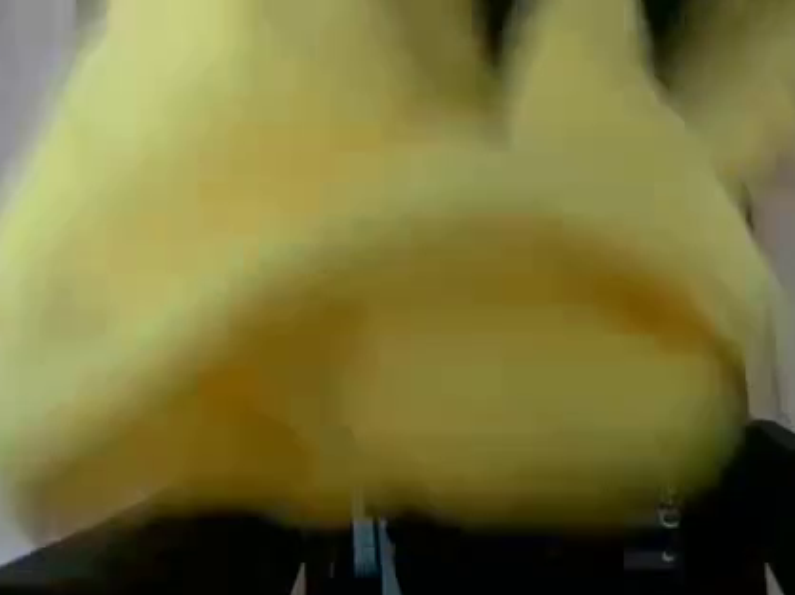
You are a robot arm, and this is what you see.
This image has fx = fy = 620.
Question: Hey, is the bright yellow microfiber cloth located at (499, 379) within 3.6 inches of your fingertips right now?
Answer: Yes

